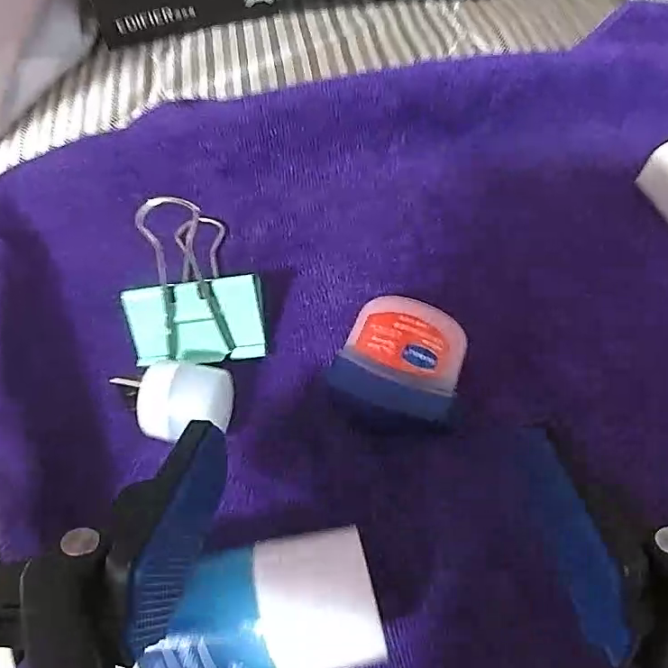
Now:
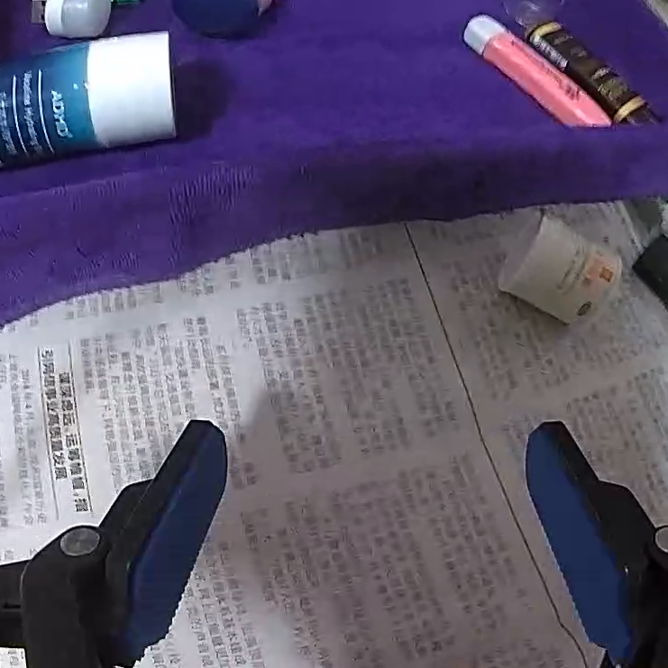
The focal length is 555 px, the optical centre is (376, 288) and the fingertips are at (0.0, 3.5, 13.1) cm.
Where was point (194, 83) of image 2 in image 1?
[382, 531]
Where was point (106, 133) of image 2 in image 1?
out of view
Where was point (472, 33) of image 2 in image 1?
out of view
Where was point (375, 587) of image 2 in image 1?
out of view
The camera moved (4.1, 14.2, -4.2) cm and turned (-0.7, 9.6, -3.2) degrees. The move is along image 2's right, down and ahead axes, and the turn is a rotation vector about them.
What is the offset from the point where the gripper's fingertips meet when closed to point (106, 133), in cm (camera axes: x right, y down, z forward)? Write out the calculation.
In image 1: out of view, so can't triangulate
Estimated depth ≈ 15.3 cm
Right of the camera ≈ -8.4 cm
Down from the camera ≈ -4.8 cm
From the fingertips = (right, down, depth) − fingertips = (-8.4, -4.8, 15.3) − (0.0, 3.5, 13.1) = (-8.4, -8.3, 2.2) cm
Is that point where the fingertips would close? no
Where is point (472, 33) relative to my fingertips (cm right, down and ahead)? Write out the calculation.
In image 1: out of view, so can't triangulate
Estimated depth ≈ 22.5 cm
Right of the camera ≈ 4.3 cm
Down from the camera ≈ -11.3 cm
From the fingertips = (right, down, depth) − fingertips = (4.3, -11.3, 22.5) − (0.0, 3.5, 13.1) = (4.3, -14.8, 9.4) cm
Is that point where the fingertips would close? no
